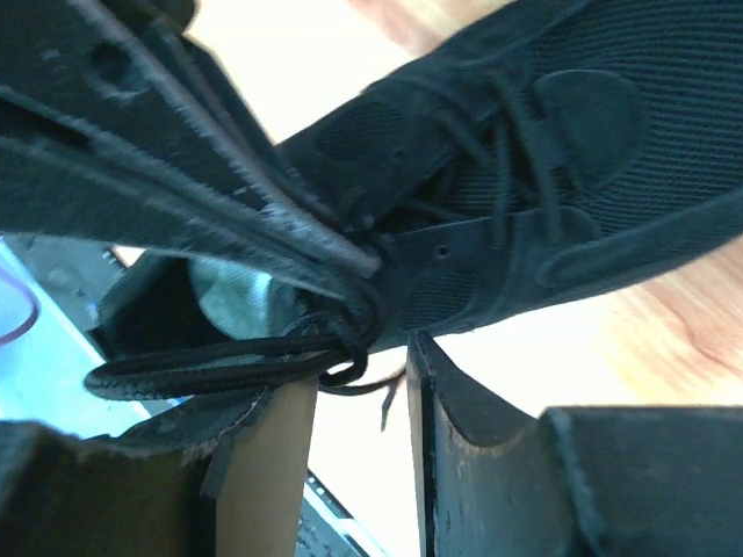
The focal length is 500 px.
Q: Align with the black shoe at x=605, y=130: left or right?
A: right
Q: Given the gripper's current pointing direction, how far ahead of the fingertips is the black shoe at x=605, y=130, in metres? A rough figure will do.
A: 0.02
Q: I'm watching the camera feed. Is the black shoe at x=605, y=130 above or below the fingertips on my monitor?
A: above
